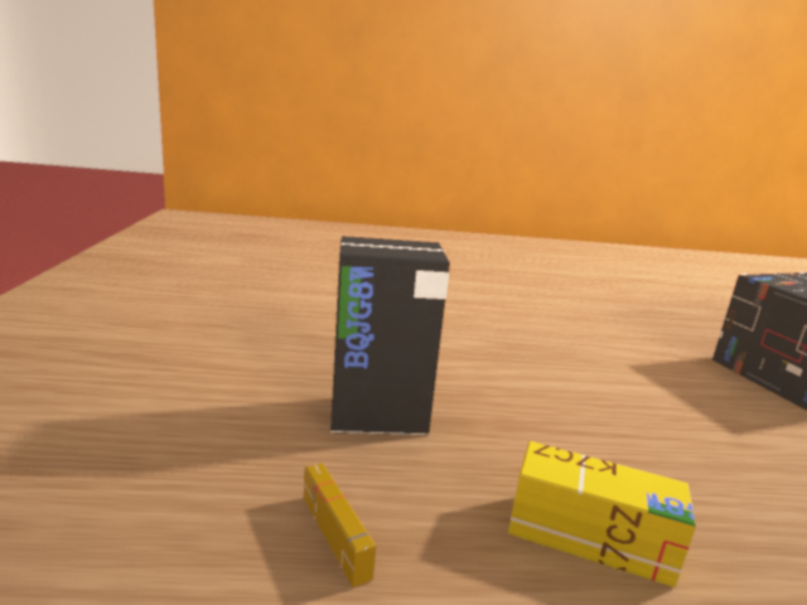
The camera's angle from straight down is 70°.
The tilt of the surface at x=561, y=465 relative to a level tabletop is 0°.
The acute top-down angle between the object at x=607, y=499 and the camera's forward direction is 72°.
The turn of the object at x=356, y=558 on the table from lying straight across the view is 61°.
